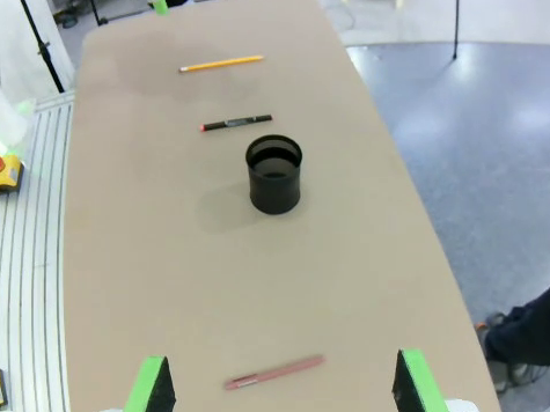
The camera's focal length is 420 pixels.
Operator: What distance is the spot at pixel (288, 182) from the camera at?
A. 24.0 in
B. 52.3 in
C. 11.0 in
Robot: A.
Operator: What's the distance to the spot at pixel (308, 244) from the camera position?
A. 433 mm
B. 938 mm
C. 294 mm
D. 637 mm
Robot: D.
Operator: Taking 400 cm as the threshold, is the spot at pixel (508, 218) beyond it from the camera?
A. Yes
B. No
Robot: B.
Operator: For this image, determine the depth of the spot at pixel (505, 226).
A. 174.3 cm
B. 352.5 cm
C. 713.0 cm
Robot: A.
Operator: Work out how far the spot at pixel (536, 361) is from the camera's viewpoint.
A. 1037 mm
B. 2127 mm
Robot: A.
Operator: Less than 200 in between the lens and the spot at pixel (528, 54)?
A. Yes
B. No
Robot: A.
